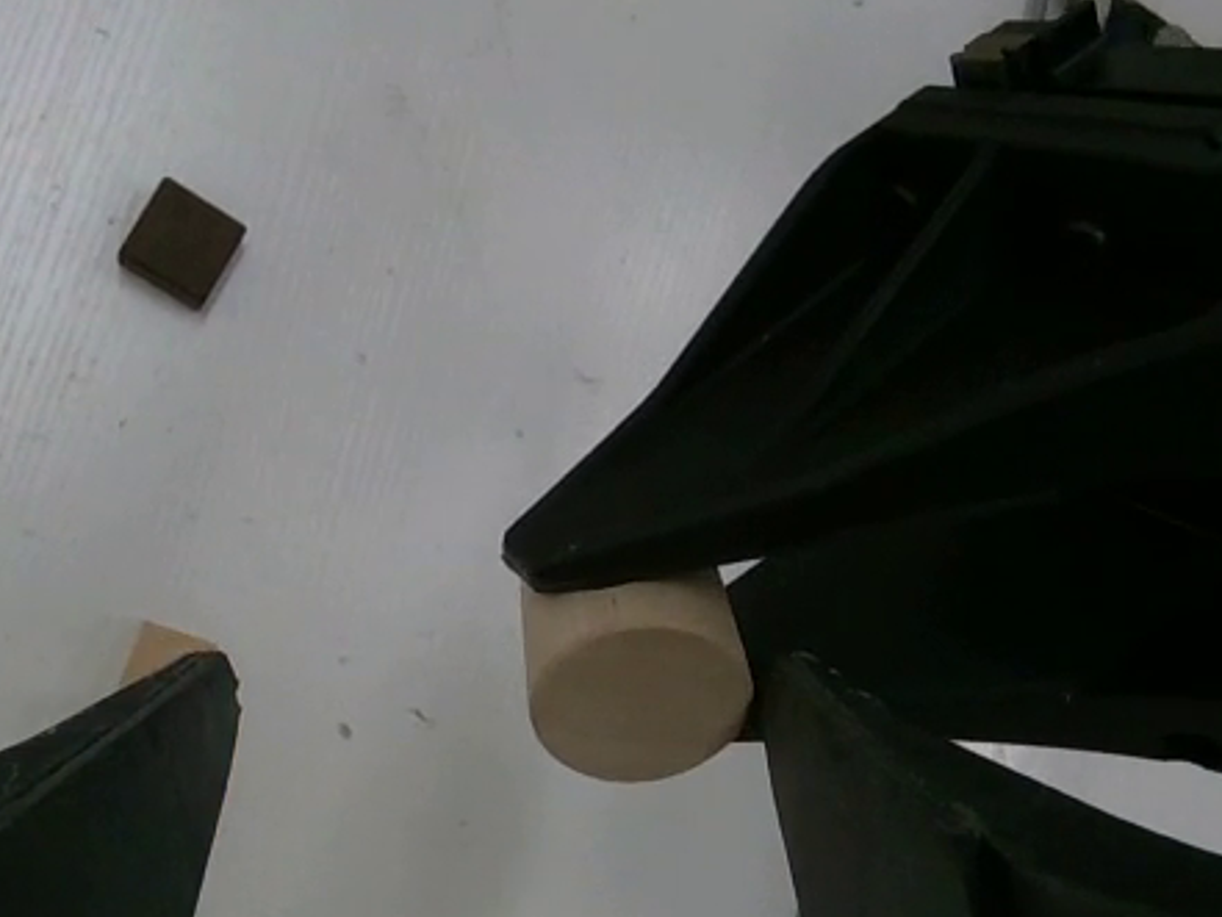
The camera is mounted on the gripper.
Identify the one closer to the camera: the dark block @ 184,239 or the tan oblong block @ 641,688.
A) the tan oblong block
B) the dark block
A) the tan oblong block
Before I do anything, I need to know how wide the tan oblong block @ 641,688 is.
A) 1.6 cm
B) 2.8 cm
B) 2.8 cm
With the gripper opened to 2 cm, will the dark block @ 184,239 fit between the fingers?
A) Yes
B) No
B) No
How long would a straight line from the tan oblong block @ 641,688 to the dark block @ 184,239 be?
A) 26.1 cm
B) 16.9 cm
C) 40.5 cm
A) 26.1 cm
